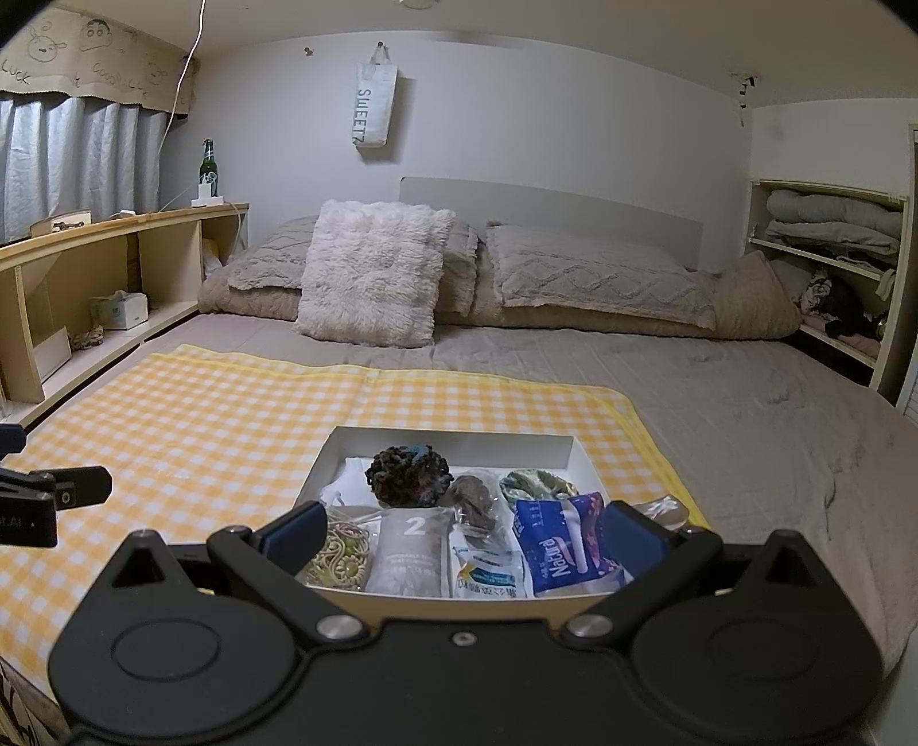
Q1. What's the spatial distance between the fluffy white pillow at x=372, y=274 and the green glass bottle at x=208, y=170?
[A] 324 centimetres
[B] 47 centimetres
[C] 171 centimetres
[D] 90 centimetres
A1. D

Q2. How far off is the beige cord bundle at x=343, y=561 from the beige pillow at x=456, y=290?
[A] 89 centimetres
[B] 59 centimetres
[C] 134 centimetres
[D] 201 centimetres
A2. A

